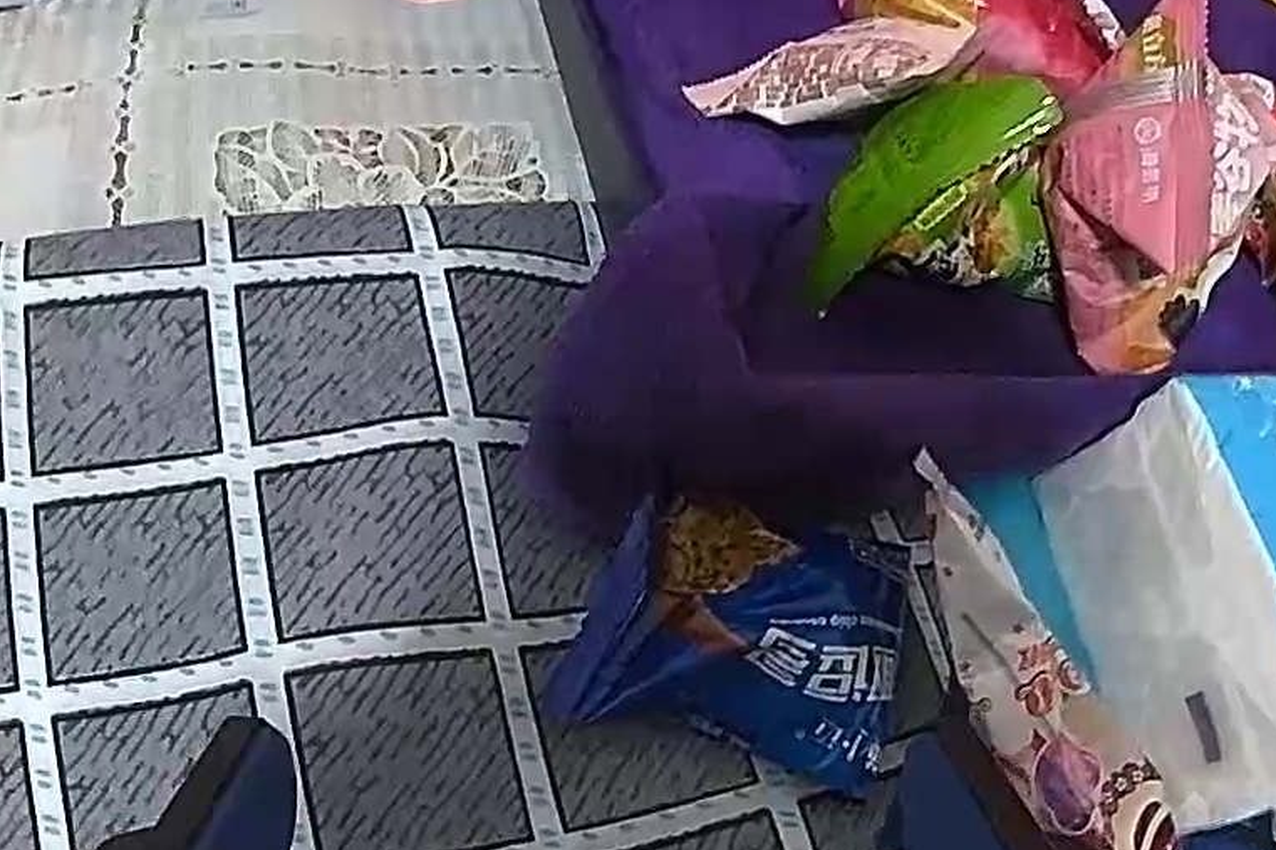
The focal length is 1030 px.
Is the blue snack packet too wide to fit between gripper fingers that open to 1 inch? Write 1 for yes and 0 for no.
1
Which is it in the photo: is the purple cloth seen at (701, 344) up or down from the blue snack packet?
Up.
